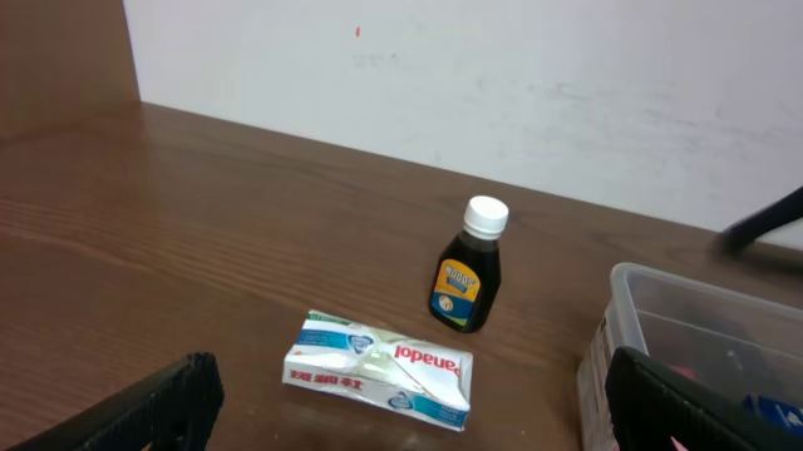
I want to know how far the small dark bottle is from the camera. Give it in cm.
approximately 31.5 cm
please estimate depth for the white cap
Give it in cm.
approximately 29.0 cm
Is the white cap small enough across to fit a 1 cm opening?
nope
